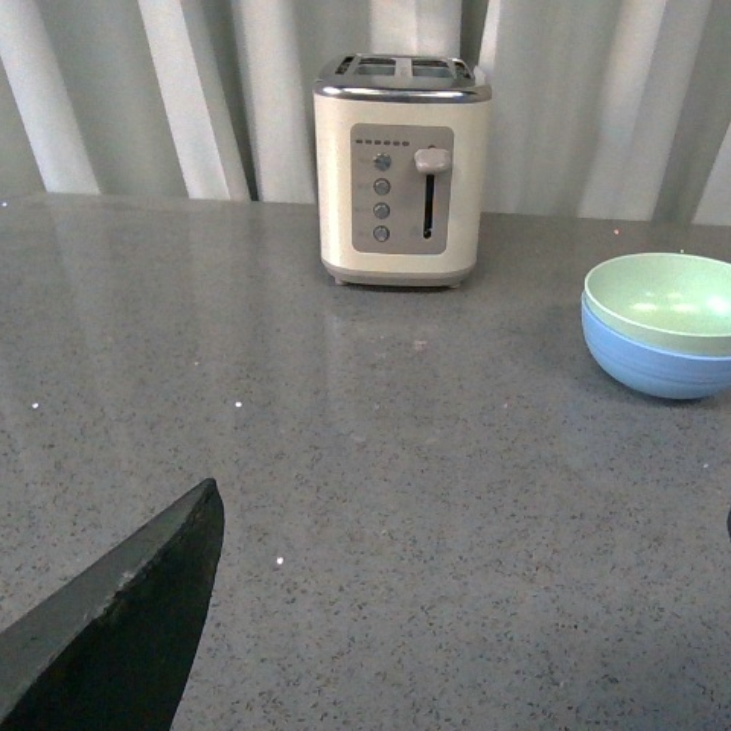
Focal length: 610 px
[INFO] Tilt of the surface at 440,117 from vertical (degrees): 1
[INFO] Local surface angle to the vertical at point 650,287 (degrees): 15
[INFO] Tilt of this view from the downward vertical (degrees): 59
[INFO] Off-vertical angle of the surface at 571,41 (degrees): 8
